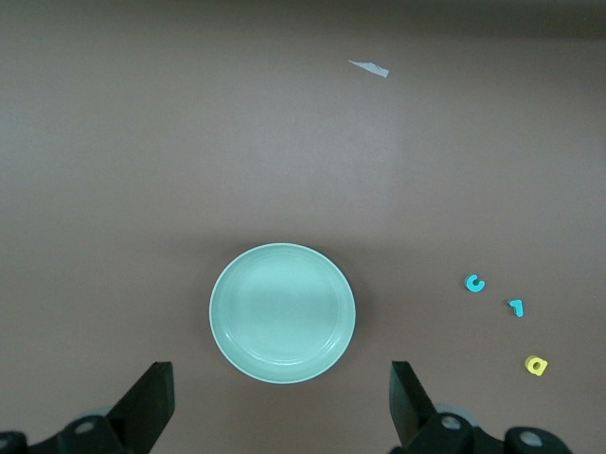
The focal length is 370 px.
The distance from the fingertips to the green plate at (x=281, y=312) is 0.359 m.
